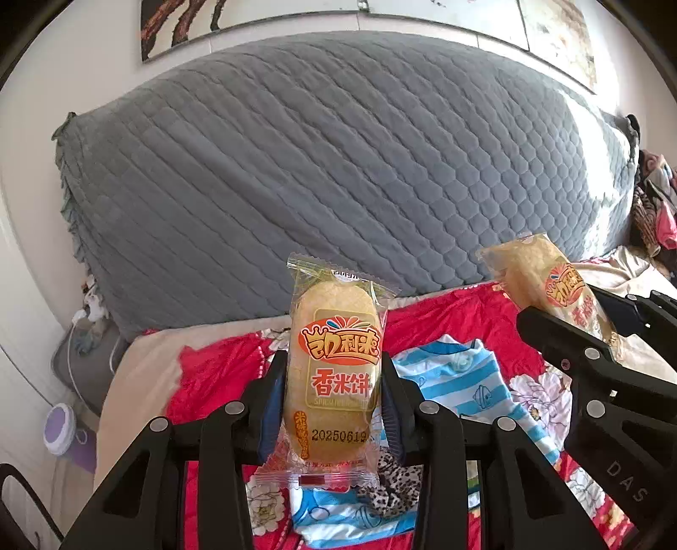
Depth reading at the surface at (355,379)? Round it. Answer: About 9 centimetres
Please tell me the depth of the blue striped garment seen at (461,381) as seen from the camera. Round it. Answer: About 34 centimetres
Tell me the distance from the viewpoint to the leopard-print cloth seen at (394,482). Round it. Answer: About 24 centimetres
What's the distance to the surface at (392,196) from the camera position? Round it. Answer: About 47 centimetres
